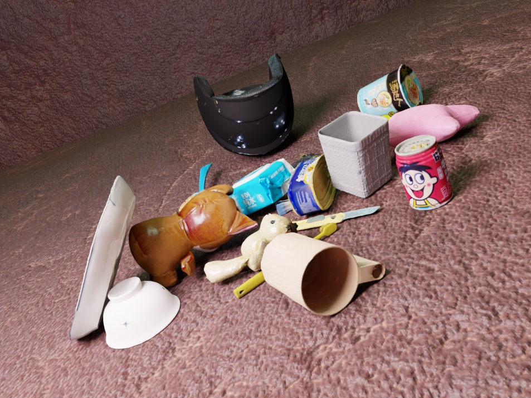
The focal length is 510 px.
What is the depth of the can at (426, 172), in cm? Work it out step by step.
Edges: (412, 137), (434, 209)
True size across the line of sight: about 10.9 cm
Apparent size = sqrt((434 - 412)^2 + (209 - 137)^2) = 75 px
Depth = focal length * true size / apparent size = 510 * 10.9 / 75 = 74.1 cm
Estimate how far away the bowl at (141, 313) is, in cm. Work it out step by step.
Edges: (103, 311), (178, 310)
True size across the line of sight: about 11.1 cm
Apparent size = sqrt((178 - 103)^2 + (311 - 310)^2) = 75 px
Depth = focal length * true size / apparent size = 510 * 11.1 / 75 = 75.5 cm
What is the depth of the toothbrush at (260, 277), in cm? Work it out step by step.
Edges: (234, 295), (336, 223)
True size across the line of sight: about 18.5 cm
Apparent size = sqrt((336 - 234)^2 + (295 - 223)^2) = 125 px
Depth = focal length * true size / apparent size = 510 * 18.5 / 125 = 75.5 cm
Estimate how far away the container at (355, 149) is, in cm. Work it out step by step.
Edges: (357, 111), (357, 196)
True size across the line of sight: about 14.4 cm
Apparent size = 196 - 111 = 85 px
Depth = focal length * true size / apparent size = 510 * 14.4 / 85 = 86.4 cm
